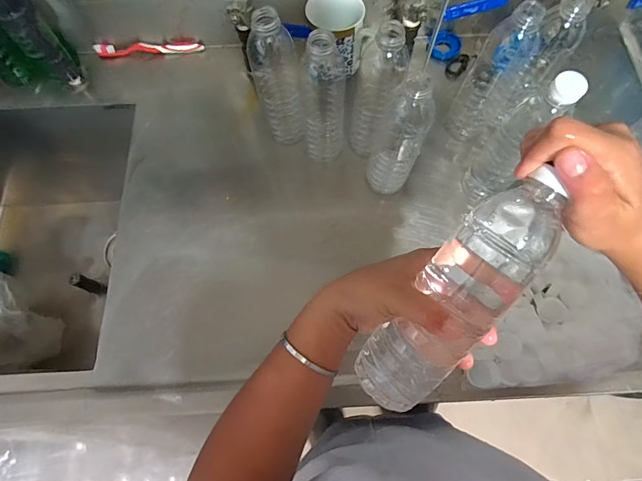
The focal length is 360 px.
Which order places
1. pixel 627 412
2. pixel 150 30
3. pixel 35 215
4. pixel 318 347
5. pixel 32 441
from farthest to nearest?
1. pixel 627 412
2. pixel 35 215
3. pixel 150 30
4. pixel 32 441
5. pixel 318 347

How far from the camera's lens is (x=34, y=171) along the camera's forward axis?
90.6cm

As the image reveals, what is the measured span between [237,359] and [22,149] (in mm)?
794

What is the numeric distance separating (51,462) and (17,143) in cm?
76.3

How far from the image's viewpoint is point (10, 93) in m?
0.650

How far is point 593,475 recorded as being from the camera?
1.159m

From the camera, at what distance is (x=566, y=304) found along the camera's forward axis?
45.8 centimetres

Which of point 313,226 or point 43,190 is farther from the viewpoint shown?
point 43,190

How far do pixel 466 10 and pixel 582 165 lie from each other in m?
0.384

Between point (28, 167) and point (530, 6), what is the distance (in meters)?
1.077

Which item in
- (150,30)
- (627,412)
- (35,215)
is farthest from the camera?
(627,412)

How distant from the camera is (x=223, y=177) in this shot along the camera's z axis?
0.566 meters

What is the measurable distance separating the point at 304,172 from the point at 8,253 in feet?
2.688

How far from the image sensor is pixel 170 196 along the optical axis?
0.542 metres

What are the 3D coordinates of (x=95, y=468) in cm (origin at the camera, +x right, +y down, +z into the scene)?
(-29.5, 30.0, 47.8)

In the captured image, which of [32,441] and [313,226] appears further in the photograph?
[313,226]

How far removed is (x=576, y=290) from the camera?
456 mm

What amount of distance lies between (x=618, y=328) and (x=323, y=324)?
1.194 feet

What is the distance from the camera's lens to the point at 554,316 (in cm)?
46.2

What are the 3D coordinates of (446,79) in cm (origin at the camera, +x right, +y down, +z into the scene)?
(21.6, -27.7, 62.5)

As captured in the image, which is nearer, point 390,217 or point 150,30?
point 390,217

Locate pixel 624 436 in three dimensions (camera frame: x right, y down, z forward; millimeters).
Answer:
(987, 636, 1185)

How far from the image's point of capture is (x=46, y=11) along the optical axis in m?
0.579
